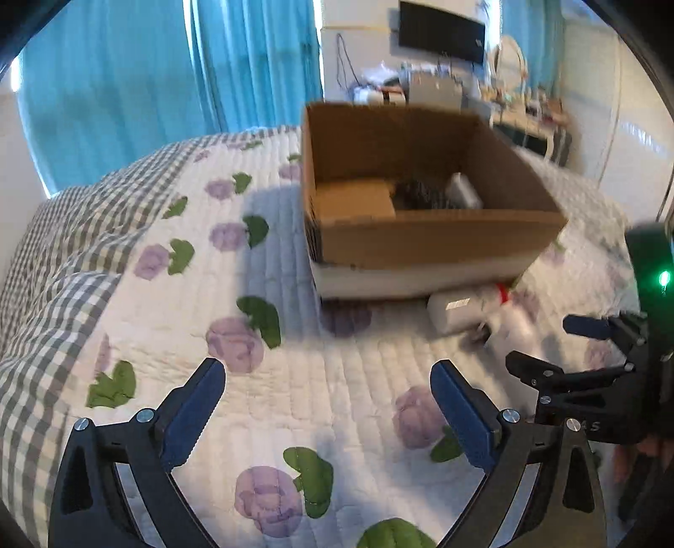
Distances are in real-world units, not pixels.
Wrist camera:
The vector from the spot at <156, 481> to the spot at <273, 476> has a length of 11 centimeters.
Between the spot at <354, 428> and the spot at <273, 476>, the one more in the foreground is the spot at <273, 476>.
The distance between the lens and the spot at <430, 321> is 21 centimeters.
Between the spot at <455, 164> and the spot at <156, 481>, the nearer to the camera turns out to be the spot at <156, 481>.
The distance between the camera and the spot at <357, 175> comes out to 31 centimeters.
